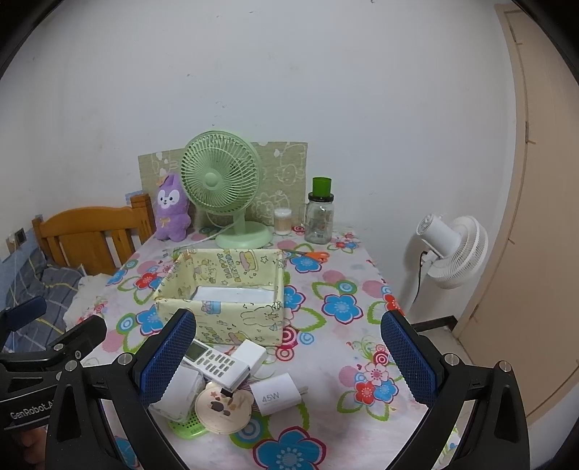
The actual distance between the point at (134, 193) and the point at (275, 389) is close to 31 inches.
distance from the point at (234, 413) to the point at (303, 407) is roughly 4 inches
The point at (275, 389) sits 10 inches from the camera.
